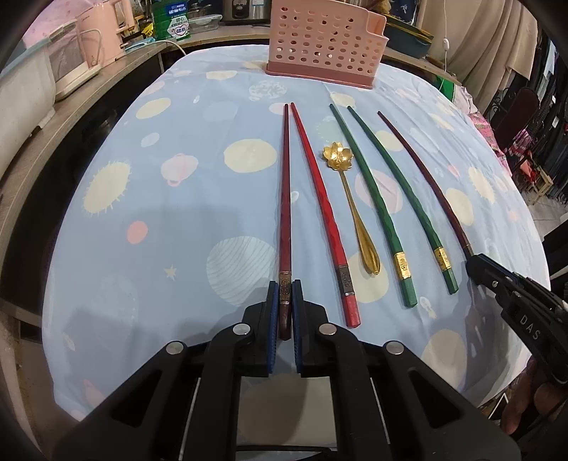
Q: Tell which is farther away: pixel (407,291) or pixel (329,192).
[a] pixel (407,291) [b] pixel (329,192)
A: [b]
Q: Which is nearest the camera out of the dark red chopstick at (284,198) and pixel (213,86)?
[a] the dark red chopstick at (284,198) [b] pixel (213,86)
A: [a]
Q: How far away from the viewer does pixel (393,226) sit?
[a] 4.7 cm [b] 8.5 cm [c] 15.4 cm [d] 2.6 cm
A: [c]
Q: In this image, which is closer: pixel (247,195) or pixel (154,289)?
[a] pixel (154,289) [b] pixel (247,195)
A: [a]
Q: Could you estimate how far pixel (298,115) is from the camera?
[a] 11.9 cm [b] 21.8 cm [c] 73.6 cm [d] 40.1 cm
A: [b]
